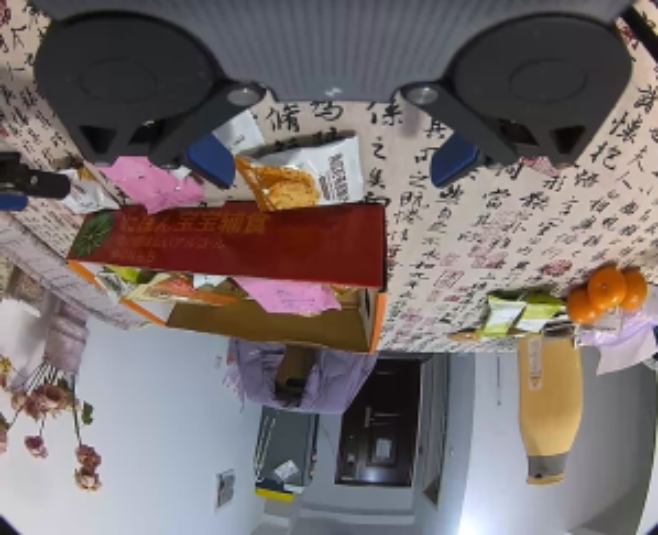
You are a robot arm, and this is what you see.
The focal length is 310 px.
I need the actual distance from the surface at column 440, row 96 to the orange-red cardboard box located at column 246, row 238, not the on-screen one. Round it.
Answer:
19 centimetres
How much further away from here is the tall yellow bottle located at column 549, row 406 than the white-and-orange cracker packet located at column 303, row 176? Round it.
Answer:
21 centimetres
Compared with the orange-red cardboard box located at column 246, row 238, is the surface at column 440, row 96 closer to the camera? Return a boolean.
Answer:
true
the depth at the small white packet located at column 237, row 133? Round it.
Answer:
17 centimetres
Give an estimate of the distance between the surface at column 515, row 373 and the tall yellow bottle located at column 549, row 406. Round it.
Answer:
245 centimetres
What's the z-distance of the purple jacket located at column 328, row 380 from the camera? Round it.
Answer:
118 centimetres
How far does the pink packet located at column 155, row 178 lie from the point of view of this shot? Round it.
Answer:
19 centimetres
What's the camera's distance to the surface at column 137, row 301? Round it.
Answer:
37 centimetres
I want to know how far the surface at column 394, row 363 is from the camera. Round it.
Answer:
456 centimetres
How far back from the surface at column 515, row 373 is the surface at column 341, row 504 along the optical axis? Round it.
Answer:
122 centimetres
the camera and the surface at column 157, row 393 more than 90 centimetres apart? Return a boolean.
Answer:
true
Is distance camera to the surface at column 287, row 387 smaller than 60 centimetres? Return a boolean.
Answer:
false
